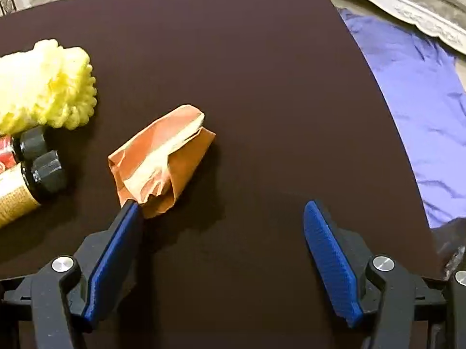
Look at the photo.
Q: Is the orange paper wrapper at x=152, y=168's width under 3 inches? (yes/no)
A: yes
Q: I want to know how far the purple cloth at x=461, y=172 is from the orange paper wrapper at x=152, y=168. Answer in a sentence.
A: Measured in 3D, the distance from the purple cloth at x=461, y=172 to the orange paper wrapper at x=152, y=168 is 42.4 inches.
Q: Given the orange paper wrapper at x=152, y=168 and the purple cloth at x=461, y=172, return the one farther from the camera. Answer in a sentence.
A: Of the orange paper wrapper at x=152, y=168 and the purple cloth at x=461, y=172, the camera is farther from the purple cloth.
